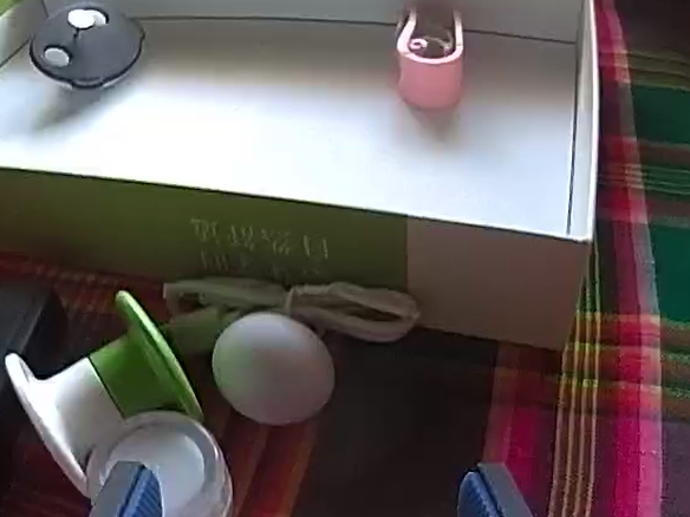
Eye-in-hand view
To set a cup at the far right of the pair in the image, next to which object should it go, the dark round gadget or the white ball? the white ball
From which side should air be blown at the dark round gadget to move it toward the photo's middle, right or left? left
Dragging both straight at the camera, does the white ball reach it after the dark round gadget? no
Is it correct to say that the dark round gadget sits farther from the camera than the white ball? yes
